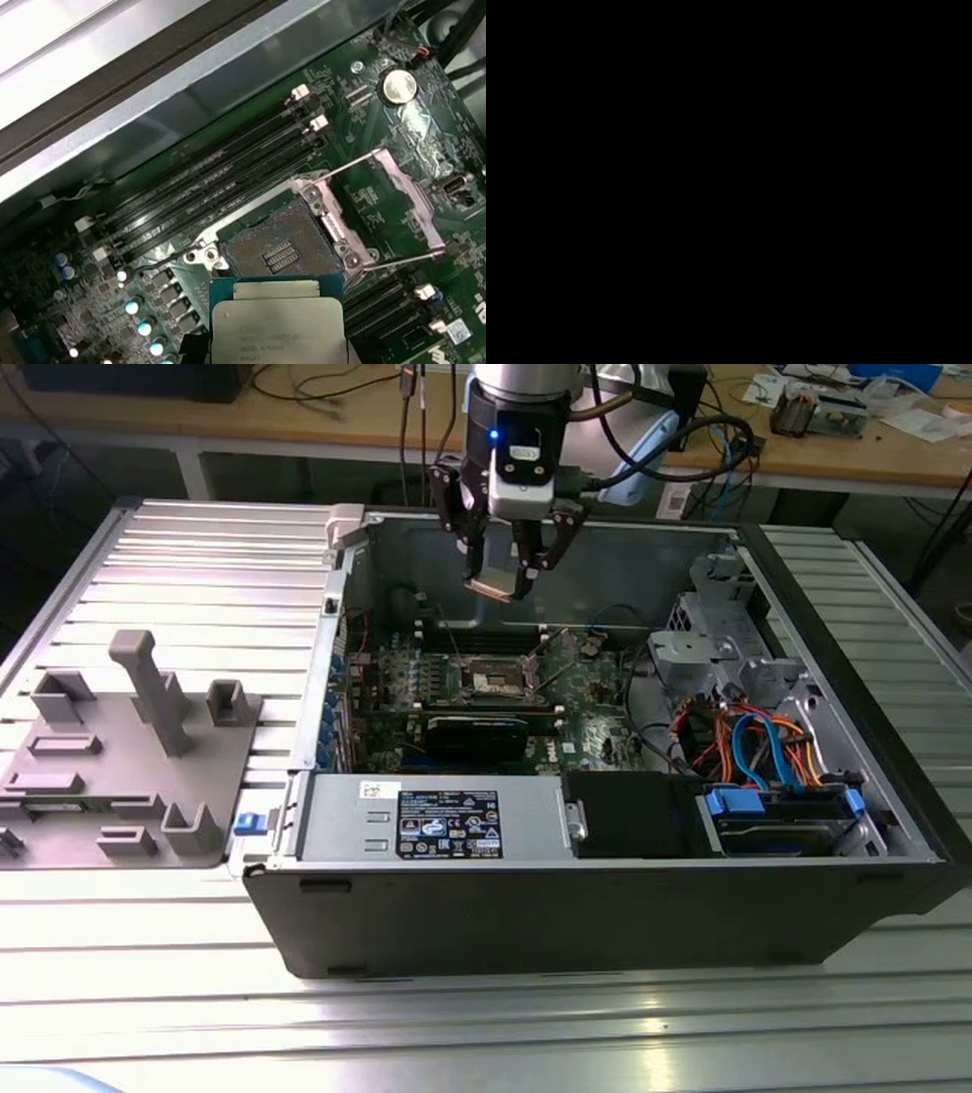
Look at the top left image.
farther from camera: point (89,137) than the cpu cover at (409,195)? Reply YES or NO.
NO
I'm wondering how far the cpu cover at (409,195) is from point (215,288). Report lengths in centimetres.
14.6
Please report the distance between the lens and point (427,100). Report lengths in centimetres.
28.5
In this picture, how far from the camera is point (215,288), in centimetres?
15.5
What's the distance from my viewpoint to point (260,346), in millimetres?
150
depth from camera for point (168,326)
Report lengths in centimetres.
29.3
